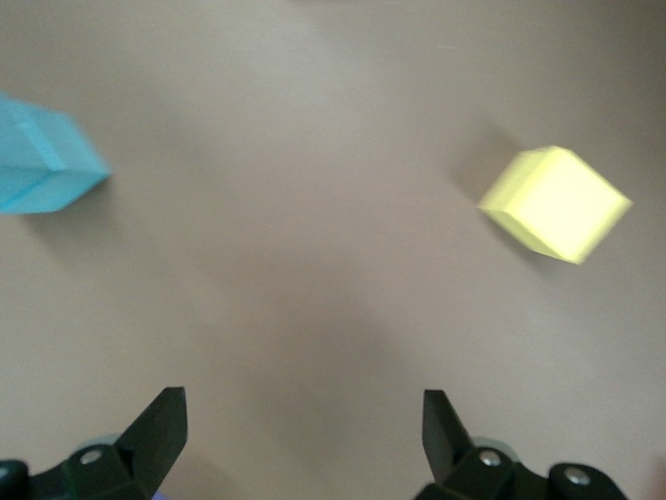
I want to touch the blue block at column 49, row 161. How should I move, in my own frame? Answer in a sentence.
From the current fingertip position, the blue block at column 49, row 161 is reached by moving 0.190 metres to the left, 0.109 metres up and 0.132 metres forward.
